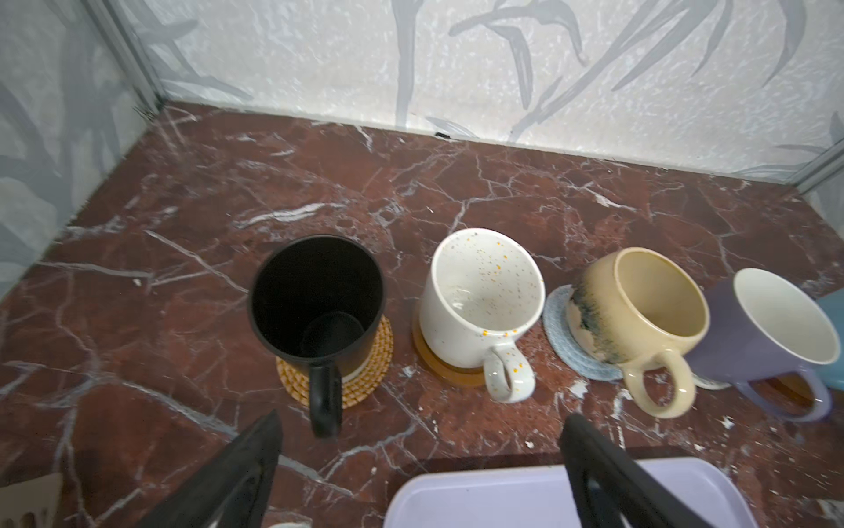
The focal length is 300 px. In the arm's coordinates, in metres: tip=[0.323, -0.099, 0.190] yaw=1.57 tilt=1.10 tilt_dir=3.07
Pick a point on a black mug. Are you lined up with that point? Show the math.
Black mug: at (315, 298)
Where the gripper would land if lowered straight down: (386, 471)
Offset right in the image ≈ -0.072 m
Offset up in the image ≈ 0.120 m
Image right, in the arm's axes = (cos(yaw), sin(yaw)) = (cos(1.57), sin(1.57)) = (0.001, 1.000)
Image up, in the arm's axes = (-sin(yaw), cos(yaw)) = (-1.000, 0.001)
Move = offset right · image right + offset up · image up = -0.072 · (0.001, 1.000) + 0.120 · (-1.000, 0.001) = (-0.120, -0.072) m
Goal = tip + move = (0.323, -0.099) + (-0.120, -0.072) = (0.203, -0.171) m
Distance to move = √((-0.120)² + (-0.072)²) = 0.140 m
Lined up (within 0.02 m)? 0.140 ≥ 0.02, so no
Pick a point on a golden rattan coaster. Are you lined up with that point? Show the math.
Golden rattan coaster: at (365, 379)
Where the gripper would land if lowered straight down: (386, 471)
Offset right in the image ≈ -0.022 m
Offset up in the image ≈ 0.065 m
Image right, in the arm's axes = (cos(yaw), sin(yaw)) = (cos(1.57), sin(1.57)) = (0.001, 1.000)
Image up, in the arm's axes = (-sin(yaw), cos(yaw)) = (-1.000, 0.001)
Move = offset right · image right + offset up · image up = -0.022 · (0.001, 1.000) + 0.065 · (-1.000, 0.001) = (-0.065, -0.022) m
Goal = tip + move = (0.323, -0.099) + (-0.065, -0.022) = (0.258, -0.121) m
Distance to move = √((-0.065)² + (-0.022)²) = 0.069 m
Lined up (within 0.02 m)? 0.069 ≥ 0.02, so no
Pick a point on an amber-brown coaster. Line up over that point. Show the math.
Amber-brown coaster: at (439, 366)
Where the gripper would land if lowered straight down: (386, 471)
Offset right in the image ≈ 0.045 m
Offset up in the image ≈ 0.077 m
Image right, in the arm's axes = (cos(yaw), sin(yaw)) = (cos(1.57), sin(1.57)) = (0.001, 1.000)
Image up, in the arm's axes = (-sin(yaw), cos(yaw)) = (-1.000, 0.001)
Move = offset right · image right + offset up · image up = 0.045 · (0.001, 1.000) + 0.077 · (-1.000, 0.001) = (-0.077, 0.045) m
Goal = tip + move = (0.323, -0.099) + (-0.077, 0.045) = (0.246, -0.054) m
Distance to move = √((-0.077)² + 0.045²) = 0.089 m
Lined up before moving (within 0.02 m)? 0.089 ≥ 0.02, so no
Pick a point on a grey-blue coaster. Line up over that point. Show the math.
Grey-blue coaster: at (561, 338)
Where the gripper would land if lowered straight down: (386, 471)
Offset right in the image ≈ 0.183 m
Offset up in the image ≈ 0.112 m
Image right, in the arm's axes = (cos(yaw), sin(yaw)) = (cos(1.57), sin(1.57)) = (0.001, 1.000)
Image up, in the arm's axes = (-sin(yaw), cos(yaw)) = (-1.000, 0.001)
Move = offset right · image right + offset up · image up = 0.183 · (0.001, 1.000) + 0.112 · (-1.000, 0.001) = (-0.112, 0.183) m
Goal = tip + move = (0.323, -0.099) + (-0.112, 0.183) = (0.211, 0.084) m
Distance to move = √((-0.112)² + 0.183²) = 0.215 m
Lined up before moving (within 0.02 m)? 0.215 ≥ 0.02, so no
